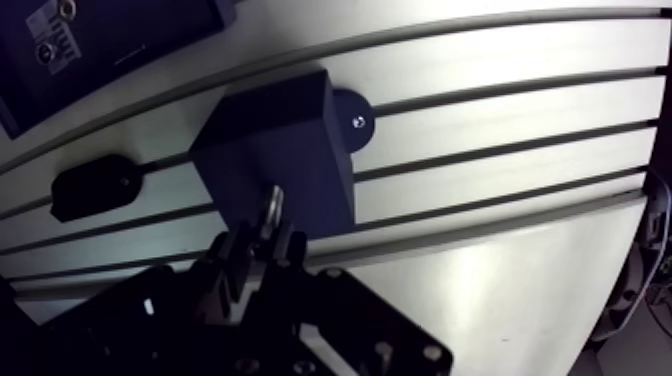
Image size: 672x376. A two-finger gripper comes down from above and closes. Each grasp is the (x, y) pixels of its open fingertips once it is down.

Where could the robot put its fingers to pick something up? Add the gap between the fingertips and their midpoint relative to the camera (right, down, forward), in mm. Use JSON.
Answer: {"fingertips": [[43, 26], [61, 72]], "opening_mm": 38, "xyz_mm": [-200, -106, 204]}

